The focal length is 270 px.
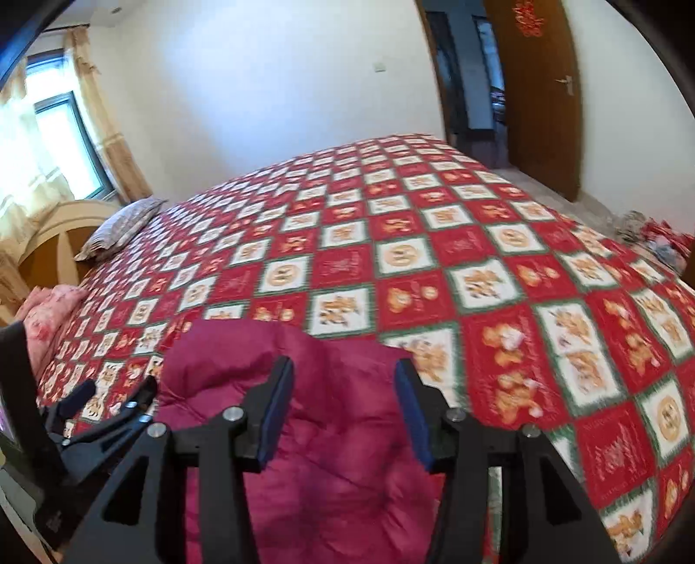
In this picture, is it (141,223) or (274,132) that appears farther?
(274,132)

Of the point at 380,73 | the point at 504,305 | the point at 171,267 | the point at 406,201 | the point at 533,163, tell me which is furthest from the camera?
the point at 533,163

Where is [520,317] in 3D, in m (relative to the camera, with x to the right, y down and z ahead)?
(0.206, 0.025, 0.253)

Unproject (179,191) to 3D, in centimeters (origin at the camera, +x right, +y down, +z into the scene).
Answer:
(-148.3, -95.9, 199.8)

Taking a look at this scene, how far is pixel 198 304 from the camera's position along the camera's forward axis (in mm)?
441

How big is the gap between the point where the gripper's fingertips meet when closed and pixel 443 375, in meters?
0.156

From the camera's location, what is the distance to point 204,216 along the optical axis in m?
0.843

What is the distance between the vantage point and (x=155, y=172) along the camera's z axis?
173.0 cm

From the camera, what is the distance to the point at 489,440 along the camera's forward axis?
6.4 centimetres

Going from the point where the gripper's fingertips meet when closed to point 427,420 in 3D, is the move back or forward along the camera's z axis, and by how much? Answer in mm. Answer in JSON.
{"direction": "back", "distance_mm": 56}

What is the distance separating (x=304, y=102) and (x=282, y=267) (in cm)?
188.1

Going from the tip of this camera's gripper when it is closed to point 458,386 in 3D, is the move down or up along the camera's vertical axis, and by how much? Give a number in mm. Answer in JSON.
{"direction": "down", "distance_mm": 51}

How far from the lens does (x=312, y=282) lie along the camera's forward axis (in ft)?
1.328

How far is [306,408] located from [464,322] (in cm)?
20.1

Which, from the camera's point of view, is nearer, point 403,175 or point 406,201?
point 406,201

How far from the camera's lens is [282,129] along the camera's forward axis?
177.8 centimetres

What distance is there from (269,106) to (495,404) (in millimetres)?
2245

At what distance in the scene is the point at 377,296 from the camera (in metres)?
0.350

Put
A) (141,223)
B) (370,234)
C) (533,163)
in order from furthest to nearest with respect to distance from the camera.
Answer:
(533,163) > (141,223) > (370,234)

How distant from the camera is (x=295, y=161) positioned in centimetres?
111.2

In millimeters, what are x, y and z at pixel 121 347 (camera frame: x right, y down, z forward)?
(-475, 113, 426)

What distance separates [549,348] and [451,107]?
158.24 inches

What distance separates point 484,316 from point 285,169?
3.394 ft

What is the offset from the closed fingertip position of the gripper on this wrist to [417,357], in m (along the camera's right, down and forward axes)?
(0.080, 0.028, 0.136)

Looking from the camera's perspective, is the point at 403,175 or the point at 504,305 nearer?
the point at 504,305

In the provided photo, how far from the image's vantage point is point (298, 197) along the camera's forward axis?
706 millimetres

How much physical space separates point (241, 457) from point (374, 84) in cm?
228.0
